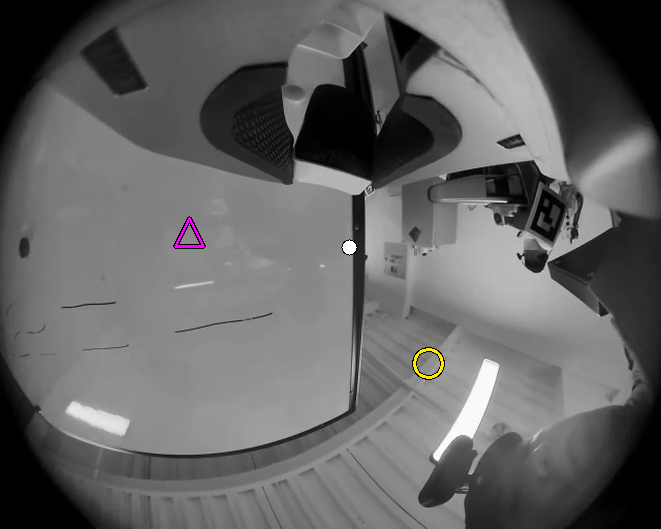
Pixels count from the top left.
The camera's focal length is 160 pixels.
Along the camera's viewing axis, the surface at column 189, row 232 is 0.13 meters out.
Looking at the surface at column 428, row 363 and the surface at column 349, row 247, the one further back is the surface at column 428, row 363.
